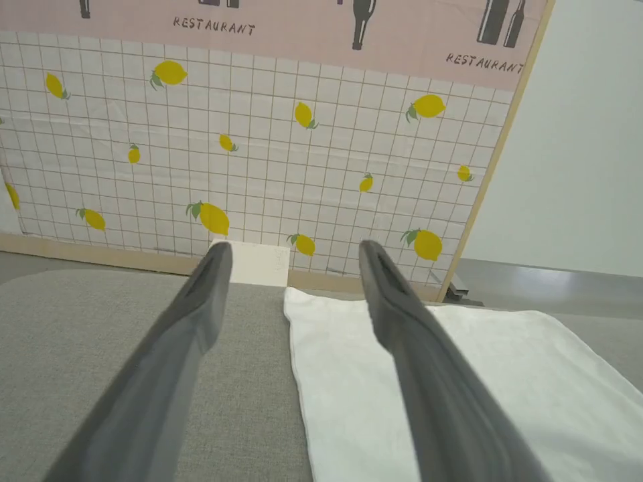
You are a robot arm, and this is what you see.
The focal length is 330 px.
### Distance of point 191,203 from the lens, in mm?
Approximately 860mm.

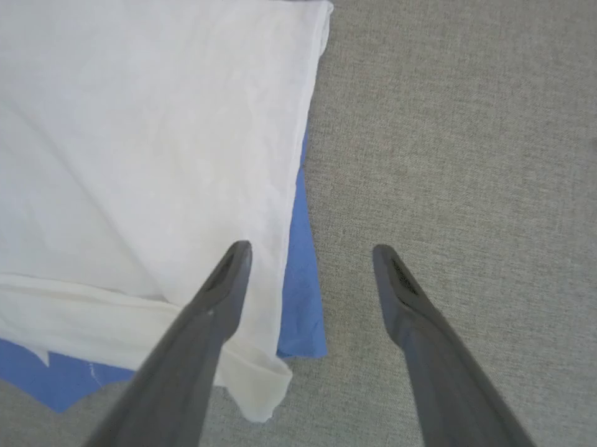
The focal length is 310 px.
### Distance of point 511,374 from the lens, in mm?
Approximately 130mm.

